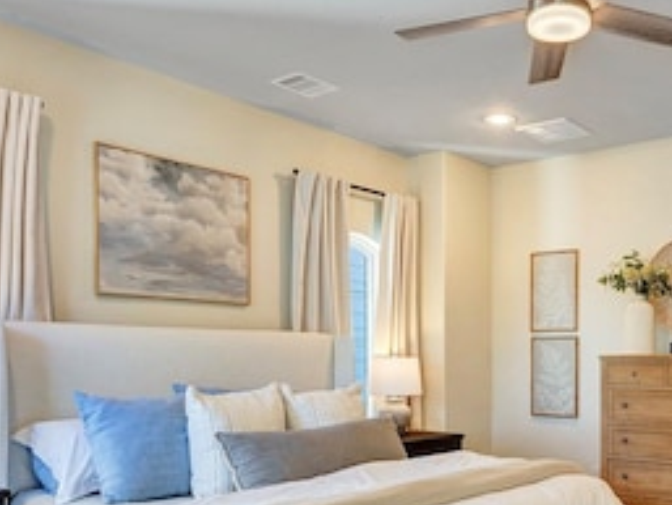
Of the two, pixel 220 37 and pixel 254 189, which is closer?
pixel 220 37

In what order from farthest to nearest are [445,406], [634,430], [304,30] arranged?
[445,406], [634,430], [304,30]

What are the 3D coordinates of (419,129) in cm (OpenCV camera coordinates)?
(59, -81, 528)

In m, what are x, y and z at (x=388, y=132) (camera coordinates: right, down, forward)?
(0.39, -0.80, 5.39)

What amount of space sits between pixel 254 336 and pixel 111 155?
1.19m

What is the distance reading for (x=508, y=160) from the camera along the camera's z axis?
5954mm

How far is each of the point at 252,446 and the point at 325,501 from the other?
2.39 ft

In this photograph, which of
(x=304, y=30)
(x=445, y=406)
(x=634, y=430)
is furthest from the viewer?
(x=445, y=406)

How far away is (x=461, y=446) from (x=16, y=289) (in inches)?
120

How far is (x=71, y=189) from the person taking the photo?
421cm

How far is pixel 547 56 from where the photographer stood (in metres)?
3.16

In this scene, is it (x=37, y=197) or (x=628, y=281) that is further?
(x=628, y=281)

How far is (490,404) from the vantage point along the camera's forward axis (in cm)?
597

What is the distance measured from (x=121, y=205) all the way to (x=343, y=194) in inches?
59.2

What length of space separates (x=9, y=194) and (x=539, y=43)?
8.06 feet

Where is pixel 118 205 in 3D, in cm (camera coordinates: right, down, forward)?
(-108, -21, 434)

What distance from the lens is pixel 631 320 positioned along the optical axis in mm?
4858

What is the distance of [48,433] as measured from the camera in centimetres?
350

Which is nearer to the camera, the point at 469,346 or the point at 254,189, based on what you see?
the point at 254,189

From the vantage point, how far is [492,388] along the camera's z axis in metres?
5.99

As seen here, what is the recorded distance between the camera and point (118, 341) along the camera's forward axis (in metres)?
3.99

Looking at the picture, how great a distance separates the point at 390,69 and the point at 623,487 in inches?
116

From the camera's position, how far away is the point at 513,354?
5877 mm
